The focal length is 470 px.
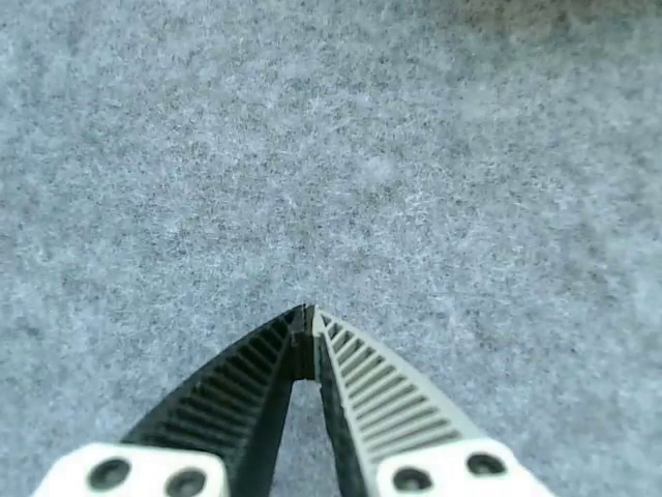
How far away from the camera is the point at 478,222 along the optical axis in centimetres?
13.2

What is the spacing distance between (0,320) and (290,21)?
129 millimetres

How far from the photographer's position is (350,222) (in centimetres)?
13.6

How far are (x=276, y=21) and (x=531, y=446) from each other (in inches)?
5.60

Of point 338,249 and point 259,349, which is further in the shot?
point 338,249

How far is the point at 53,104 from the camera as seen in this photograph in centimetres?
14.9

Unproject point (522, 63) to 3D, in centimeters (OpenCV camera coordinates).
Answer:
(5.5, -5.2, 13.3)

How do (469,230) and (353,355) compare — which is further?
(469,230)

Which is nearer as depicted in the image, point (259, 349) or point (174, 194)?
point (259, 349)

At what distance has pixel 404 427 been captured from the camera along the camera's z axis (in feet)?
0.281

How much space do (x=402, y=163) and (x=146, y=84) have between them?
83 mm

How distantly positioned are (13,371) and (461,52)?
166 millimetres

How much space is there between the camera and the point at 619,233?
0.128 meters

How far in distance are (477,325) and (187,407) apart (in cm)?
8.0

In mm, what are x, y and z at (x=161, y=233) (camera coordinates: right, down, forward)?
(-51, -4, 142)

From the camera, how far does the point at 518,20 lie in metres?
0.134

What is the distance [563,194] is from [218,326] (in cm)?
10.5

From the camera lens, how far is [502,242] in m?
0.131

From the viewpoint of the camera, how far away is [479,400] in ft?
0.425

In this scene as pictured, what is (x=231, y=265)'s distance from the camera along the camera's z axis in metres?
0.139

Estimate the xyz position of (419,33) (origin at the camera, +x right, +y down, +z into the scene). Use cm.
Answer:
(2.6, -6.2, 13.7)
